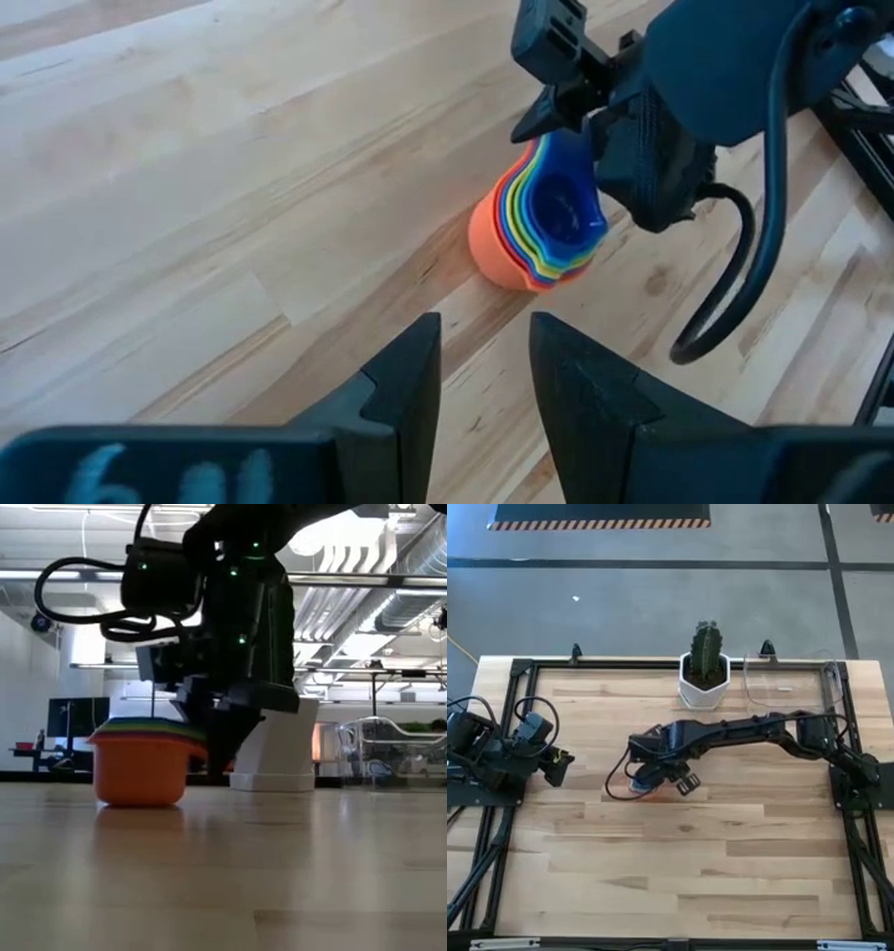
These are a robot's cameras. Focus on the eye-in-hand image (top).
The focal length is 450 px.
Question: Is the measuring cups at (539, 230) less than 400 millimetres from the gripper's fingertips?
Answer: yes

